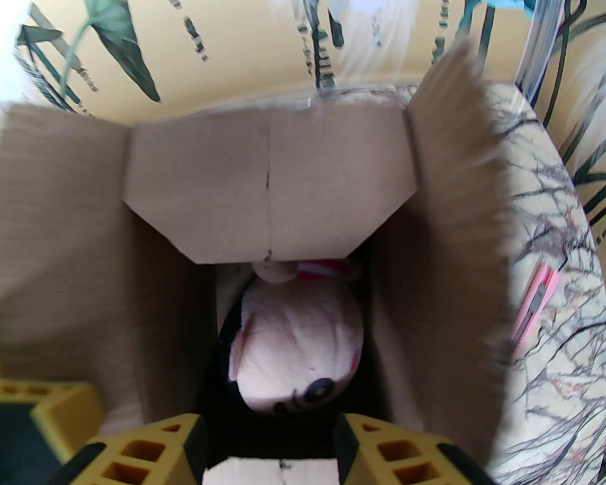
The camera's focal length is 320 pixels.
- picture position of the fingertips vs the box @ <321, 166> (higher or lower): lower
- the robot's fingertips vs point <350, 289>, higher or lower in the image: lower
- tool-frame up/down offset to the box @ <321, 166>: up: 2 inches
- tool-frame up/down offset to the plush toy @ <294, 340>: down: 2 inches
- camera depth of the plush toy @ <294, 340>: 7 inches
